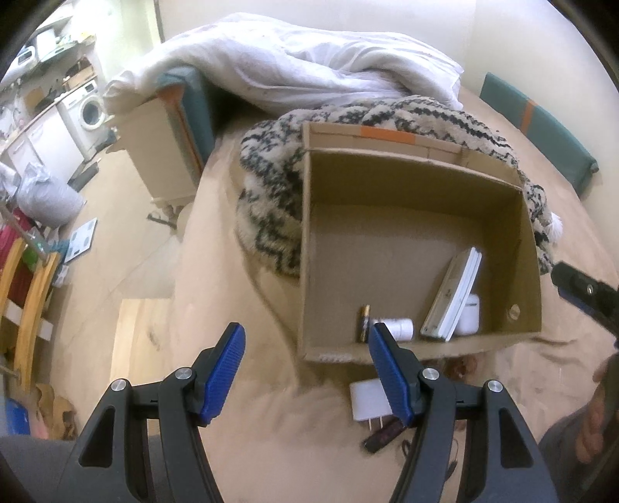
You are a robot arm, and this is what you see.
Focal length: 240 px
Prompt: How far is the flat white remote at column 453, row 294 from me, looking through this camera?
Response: ~23.8 centimeters

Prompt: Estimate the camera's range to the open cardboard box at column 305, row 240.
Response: ~18.7 centimeters

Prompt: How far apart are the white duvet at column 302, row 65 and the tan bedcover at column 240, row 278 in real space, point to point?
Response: ~48.5 centimeters

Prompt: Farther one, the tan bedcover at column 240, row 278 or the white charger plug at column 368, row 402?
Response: the tan bedcover

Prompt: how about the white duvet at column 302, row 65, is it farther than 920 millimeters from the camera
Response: no

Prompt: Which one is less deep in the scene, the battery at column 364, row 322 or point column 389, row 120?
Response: the battery at column 364, row 322

